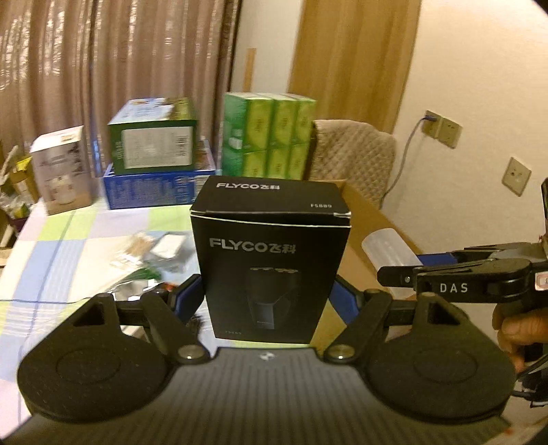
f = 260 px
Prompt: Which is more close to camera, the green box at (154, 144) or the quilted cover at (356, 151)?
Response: The green box

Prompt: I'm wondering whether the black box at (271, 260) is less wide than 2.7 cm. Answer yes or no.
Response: No

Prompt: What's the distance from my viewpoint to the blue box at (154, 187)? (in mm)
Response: 563 mm

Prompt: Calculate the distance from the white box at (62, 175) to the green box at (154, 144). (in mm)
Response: 254 mm

